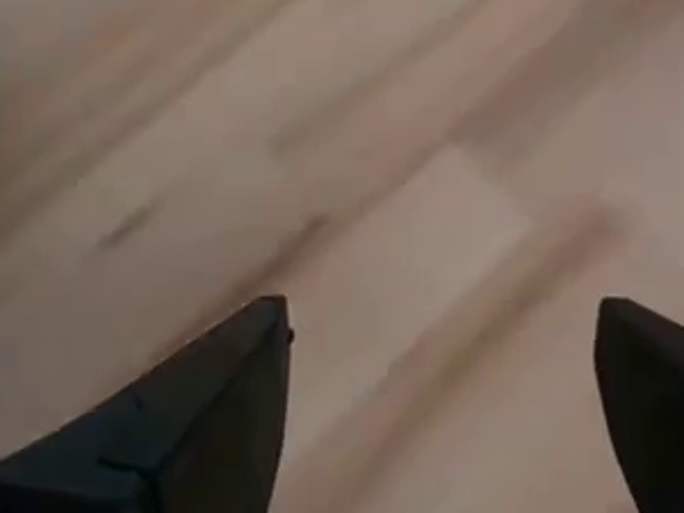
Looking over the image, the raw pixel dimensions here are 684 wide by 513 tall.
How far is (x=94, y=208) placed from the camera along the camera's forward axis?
0.244 metres

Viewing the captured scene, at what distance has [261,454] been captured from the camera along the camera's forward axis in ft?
0.297

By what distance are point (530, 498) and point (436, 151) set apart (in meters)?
0.123

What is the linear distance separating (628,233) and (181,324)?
15.8 centimetres

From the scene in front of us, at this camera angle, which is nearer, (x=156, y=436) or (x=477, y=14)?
(x=156, y=436)

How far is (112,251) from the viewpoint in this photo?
24.4 centimetres

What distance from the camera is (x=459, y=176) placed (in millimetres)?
255

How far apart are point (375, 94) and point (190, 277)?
3.44 inches

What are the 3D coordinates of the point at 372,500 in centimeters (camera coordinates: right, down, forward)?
(1.1, 8.0, 24.9)

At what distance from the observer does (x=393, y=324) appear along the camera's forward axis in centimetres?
25.1

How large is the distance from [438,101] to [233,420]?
0.643 ft

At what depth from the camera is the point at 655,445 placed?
3.47 inches

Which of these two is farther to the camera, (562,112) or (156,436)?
(562,112)

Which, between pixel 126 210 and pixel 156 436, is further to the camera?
pixel 126 210

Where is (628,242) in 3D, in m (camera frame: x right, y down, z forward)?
(0.103, -0.005, 0.259)

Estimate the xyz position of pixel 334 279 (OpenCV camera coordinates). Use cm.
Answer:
(-0.2, 0.7, 25.0)

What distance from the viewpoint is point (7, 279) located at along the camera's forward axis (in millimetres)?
242

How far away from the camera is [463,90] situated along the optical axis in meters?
0.256

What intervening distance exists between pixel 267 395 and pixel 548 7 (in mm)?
216

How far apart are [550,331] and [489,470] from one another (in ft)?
0.170

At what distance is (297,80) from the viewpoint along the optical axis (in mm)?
251
